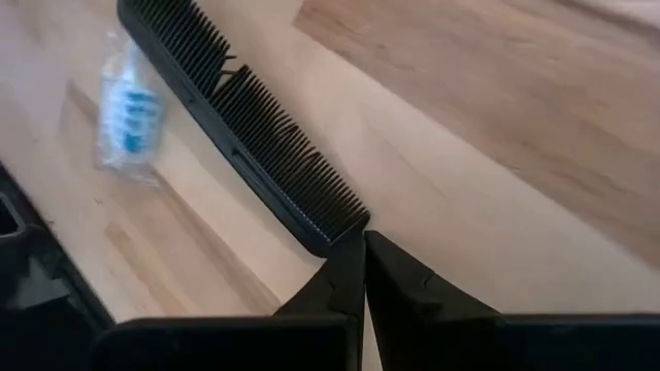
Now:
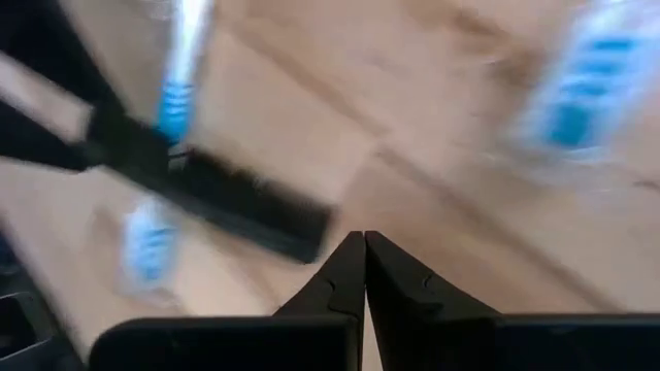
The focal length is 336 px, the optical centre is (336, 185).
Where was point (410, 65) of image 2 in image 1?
out of view
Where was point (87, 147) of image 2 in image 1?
moved
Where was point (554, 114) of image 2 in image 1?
out of view
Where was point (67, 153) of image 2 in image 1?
moved
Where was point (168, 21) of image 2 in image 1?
out of view
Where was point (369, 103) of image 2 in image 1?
out of view
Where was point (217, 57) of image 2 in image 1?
out of view
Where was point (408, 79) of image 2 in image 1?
out of view
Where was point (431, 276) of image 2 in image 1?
on the gripper
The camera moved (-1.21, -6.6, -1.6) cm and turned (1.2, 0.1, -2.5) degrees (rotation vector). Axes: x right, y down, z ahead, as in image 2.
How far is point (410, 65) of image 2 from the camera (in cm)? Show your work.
Match in image 1: out of view, so can't triangulate
Depth ≈ 11.6 cm
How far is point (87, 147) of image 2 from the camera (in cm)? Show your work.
Match in image 1: it moved, so can't triangulate
Depth ≈ 14.1 cm
